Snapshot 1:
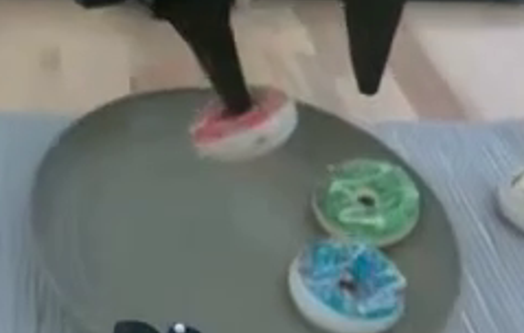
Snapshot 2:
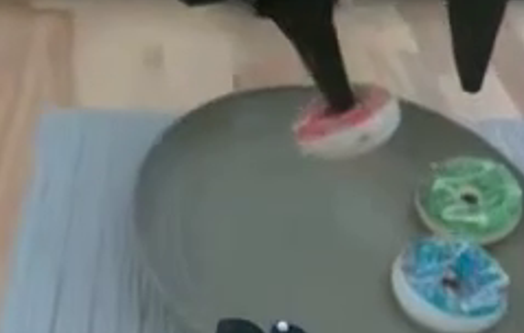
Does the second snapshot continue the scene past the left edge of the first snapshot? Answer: Yes.
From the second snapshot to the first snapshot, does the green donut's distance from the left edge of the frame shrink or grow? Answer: Shrink.
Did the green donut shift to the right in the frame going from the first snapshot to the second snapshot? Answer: Yes.
